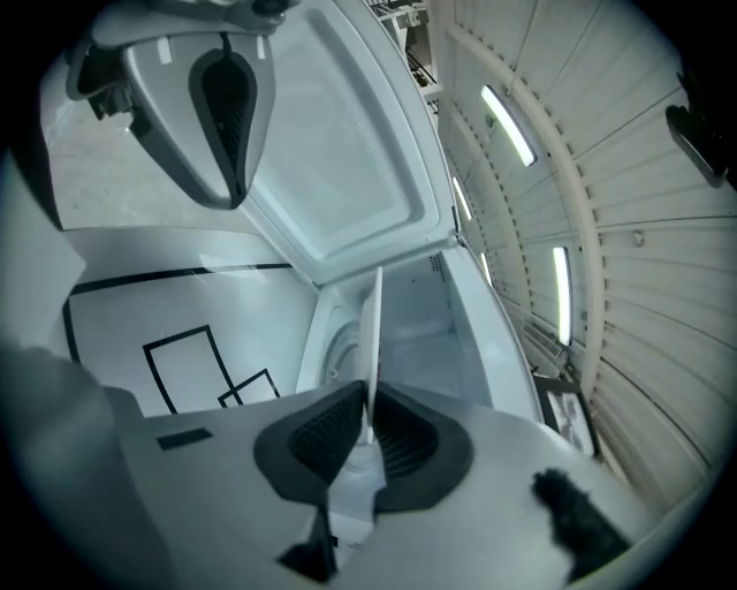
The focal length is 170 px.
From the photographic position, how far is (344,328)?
276 millimetres

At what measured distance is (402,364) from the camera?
16.68 inches

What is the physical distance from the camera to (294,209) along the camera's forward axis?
0.681 feet

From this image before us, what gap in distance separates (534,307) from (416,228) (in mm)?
3855

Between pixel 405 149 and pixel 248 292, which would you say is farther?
pixel 248 292

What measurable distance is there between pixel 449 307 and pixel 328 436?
0.315 m

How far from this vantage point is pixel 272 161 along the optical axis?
0.525 ft

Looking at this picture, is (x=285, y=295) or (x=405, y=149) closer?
(x=405, y=149)

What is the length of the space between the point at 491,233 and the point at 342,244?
452.1 cm

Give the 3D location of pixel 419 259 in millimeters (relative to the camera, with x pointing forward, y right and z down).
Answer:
(237, 67, -50)

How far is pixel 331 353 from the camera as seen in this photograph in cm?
23.1

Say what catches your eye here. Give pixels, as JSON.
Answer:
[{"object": "plate", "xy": [374, 334]}]

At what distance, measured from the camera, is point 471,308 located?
0.514 feet

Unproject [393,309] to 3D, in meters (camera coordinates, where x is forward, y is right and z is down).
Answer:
(0.361, 0.044, 0.030)

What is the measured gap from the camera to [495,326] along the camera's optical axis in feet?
0.440

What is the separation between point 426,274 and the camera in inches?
10.27

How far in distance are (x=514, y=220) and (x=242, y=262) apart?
382.7 centimetres

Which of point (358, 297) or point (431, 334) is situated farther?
point (431, 334)
